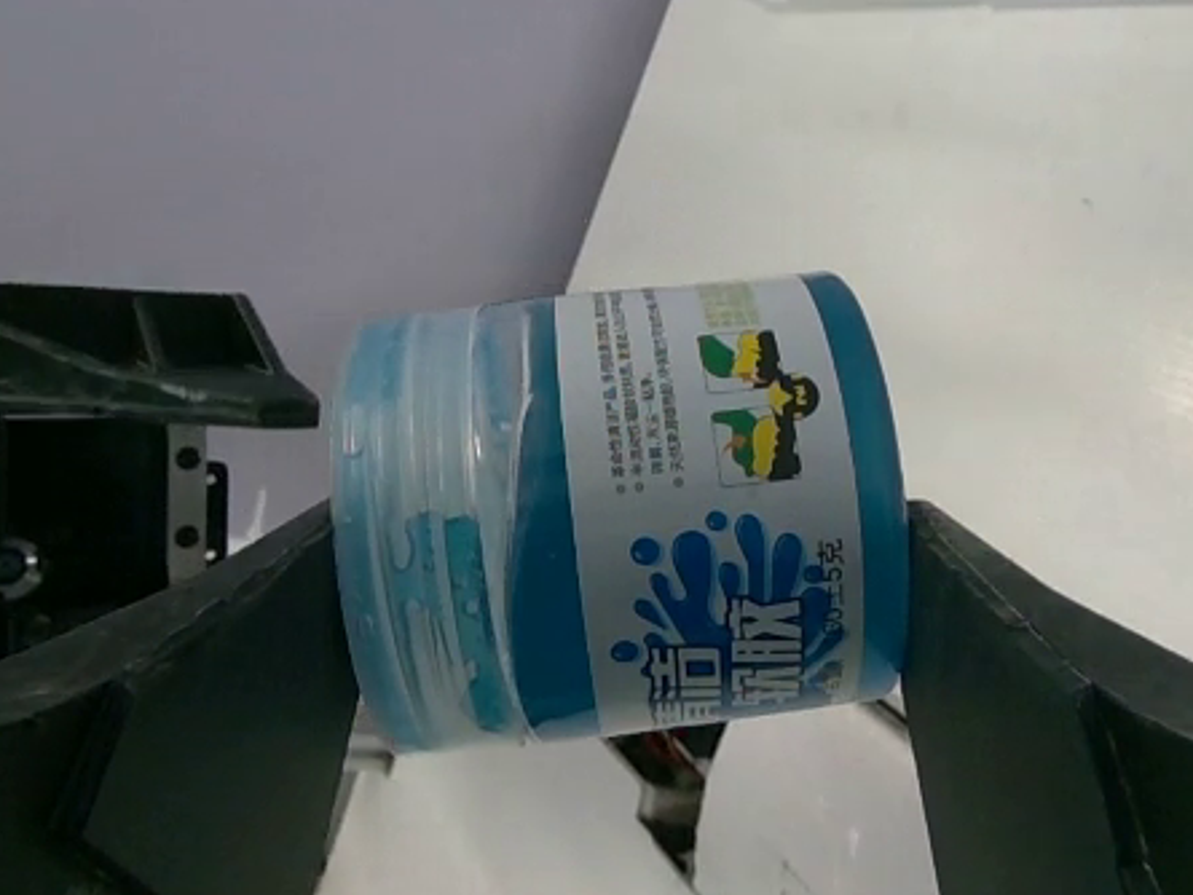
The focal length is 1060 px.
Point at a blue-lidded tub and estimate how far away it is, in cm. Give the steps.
Pixel: (617, 502)
Opposite edges: (337, 543), (899, 481)
Apparent size = sqrt((899 - 337)**2 + (543 - 481)**2) = 565 px
Physical size ~ 6.8 cm
Distance from the camera = focal length * physical size / apparent size = 1060 * 6.8 / 565 = 12.8 cm
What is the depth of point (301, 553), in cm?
11.7
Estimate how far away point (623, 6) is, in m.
0.82
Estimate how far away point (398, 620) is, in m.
0.12
